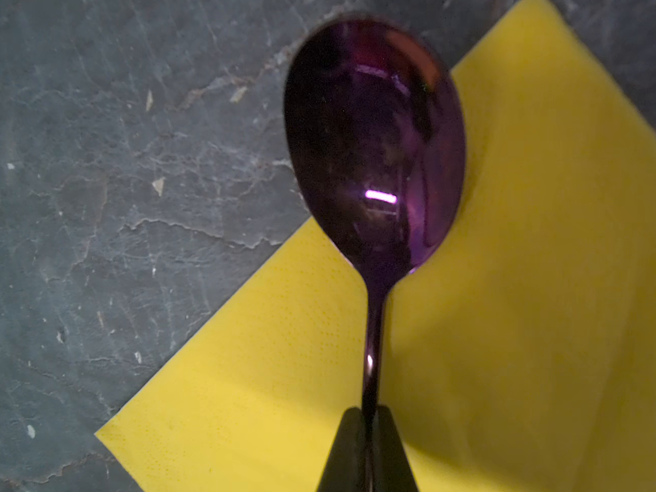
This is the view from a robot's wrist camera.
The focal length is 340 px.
[request] farther from camera: the surface at (315,399) or the surface at (472,422)? Return JSON.
[reply] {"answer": "surface at (315,399)"}
[request] depth from camera for the surface at (273,316)
Give it in millimetres. Return JSON.
[reply] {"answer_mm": 109}
[request] Please determine how far apart the surface at (307,324) and the surface at (319,125) are. Give it in millimetres. Return JSON.
[reply] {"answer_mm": 56}
[request] Please tell me the depth of the surface at (571,42) as seen from the camera. Give it in millimetres. Return JSON.
[reply] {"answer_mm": 60}
[request] The surface at (307,324) farther than the surface at (319,125) by? Give it in millimetres. Return JSON.
[reply] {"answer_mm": 31}
[request] distance camera the surface at (22,54)
Give it in millimetres. Return JSON.
[reply] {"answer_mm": 131}
